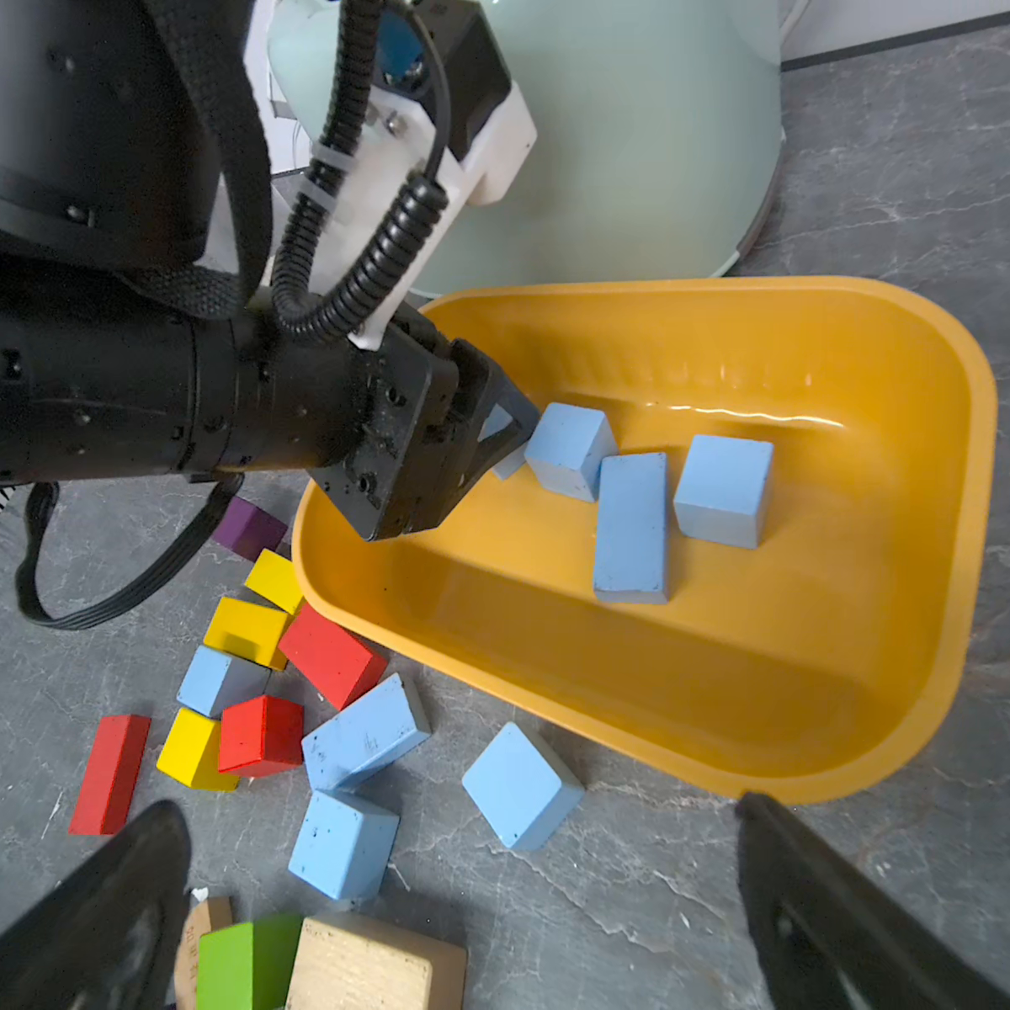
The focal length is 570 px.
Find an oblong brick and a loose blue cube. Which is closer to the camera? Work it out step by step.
Oblong brick: pixel (630, 526), depth ≈ 24.1 cm
Loose blue cube: pixel (521, 787), depth ≈ 20.6 cm
Depths: 20.6 < 24.1
Closer: loose blue cube
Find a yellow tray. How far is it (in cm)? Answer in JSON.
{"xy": [937, 437], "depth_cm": 18.1}
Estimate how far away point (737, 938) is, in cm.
18.5
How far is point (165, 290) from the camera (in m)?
0.135
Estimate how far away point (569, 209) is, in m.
0.257
